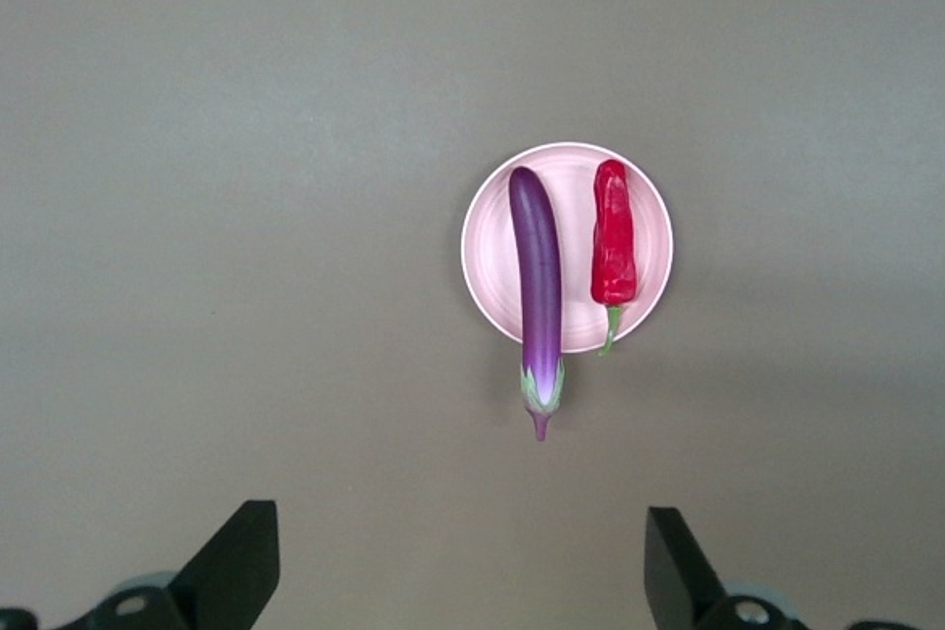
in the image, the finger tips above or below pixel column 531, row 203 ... below
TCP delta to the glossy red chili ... 111 millimeters right / 51 millimeters up / 408 millimeters forward
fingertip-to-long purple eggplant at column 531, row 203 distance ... 428 millimeters
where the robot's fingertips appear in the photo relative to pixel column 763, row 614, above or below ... above
